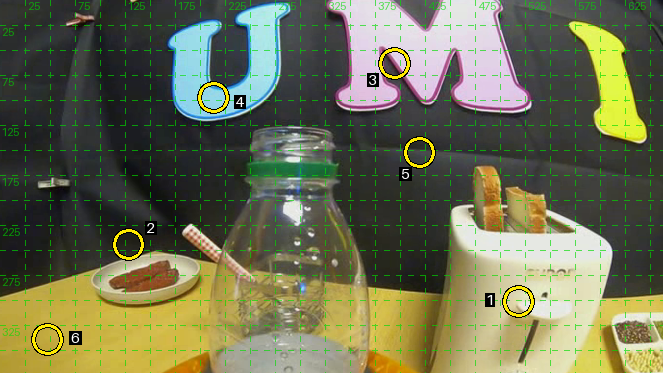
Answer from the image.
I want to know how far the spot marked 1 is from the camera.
About 16.3 cm from the camera.
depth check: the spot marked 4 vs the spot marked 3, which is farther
My answer is the spot marked 4.
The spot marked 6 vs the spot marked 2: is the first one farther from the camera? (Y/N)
N
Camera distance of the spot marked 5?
50.8 cm or so.
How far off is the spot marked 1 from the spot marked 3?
Around 47.4 cm.
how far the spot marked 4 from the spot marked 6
Estimated: 61.6 cm.
